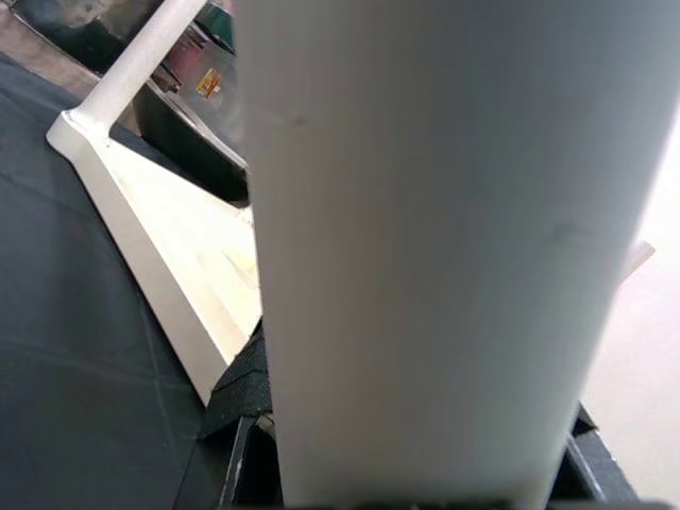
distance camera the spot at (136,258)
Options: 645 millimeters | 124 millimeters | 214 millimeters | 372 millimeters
372 millimeters
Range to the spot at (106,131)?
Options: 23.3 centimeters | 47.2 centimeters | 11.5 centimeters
47.2 centimeters
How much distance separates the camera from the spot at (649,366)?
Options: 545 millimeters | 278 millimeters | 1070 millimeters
545 millimeters
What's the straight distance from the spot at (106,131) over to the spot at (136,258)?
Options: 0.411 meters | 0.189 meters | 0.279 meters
0.189 meters
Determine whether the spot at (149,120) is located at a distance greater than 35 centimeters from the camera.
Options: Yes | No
Yes
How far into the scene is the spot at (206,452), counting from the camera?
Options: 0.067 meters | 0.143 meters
0.067 meters
